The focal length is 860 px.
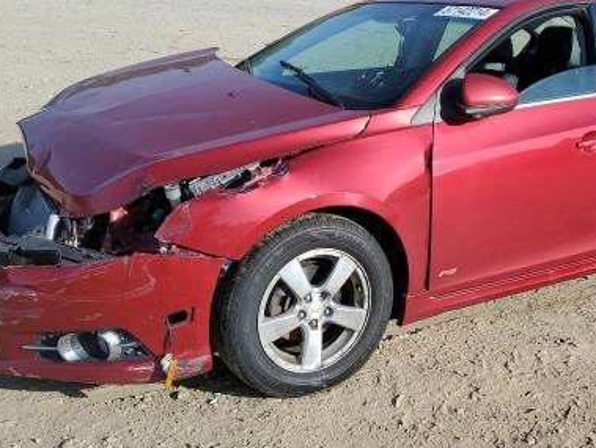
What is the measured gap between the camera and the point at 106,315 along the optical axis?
324cm

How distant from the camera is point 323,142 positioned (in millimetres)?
3467

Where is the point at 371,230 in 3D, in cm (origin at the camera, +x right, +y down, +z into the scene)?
(31, 3, 362)

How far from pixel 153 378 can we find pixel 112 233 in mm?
570

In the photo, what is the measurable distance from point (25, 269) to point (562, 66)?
2628 millimetres

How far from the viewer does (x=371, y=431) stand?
3.36 m

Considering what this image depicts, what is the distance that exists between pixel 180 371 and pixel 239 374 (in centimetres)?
24

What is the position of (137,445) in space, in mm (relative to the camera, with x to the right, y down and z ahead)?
(-591, 821, 3278)

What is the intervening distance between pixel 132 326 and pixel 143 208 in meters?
0.46

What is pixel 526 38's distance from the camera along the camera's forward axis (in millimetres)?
4107

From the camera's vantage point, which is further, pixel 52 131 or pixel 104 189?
pixel 52 131

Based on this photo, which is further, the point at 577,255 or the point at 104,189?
the point at 577,255

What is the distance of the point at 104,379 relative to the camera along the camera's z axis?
3.33 meters

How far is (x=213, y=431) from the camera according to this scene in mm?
3358

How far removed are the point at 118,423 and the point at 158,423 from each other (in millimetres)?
150

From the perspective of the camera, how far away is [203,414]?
347cm

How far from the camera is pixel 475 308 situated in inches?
176

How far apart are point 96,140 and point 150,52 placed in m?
9.85

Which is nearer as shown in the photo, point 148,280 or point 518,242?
point 148,280

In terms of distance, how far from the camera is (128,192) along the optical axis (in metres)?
3.23

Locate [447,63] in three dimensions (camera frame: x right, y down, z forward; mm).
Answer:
(671, -721, 3791)
